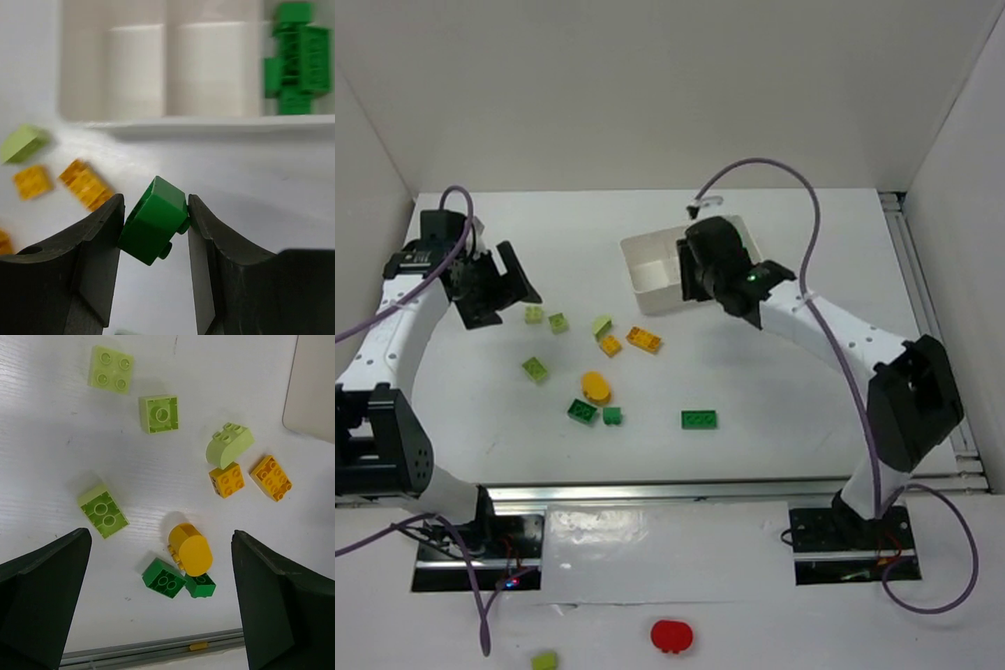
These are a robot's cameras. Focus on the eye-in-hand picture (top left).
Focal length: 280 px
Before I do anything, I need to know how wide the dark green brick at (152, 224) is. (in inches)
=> 1.6 in
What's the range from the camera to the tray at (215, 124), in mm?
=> 214 mm
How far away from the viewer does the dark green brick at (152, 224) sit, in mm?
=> 120 mm
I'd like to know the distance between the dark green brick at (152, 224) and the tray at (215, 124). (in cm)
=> 11.9 cm
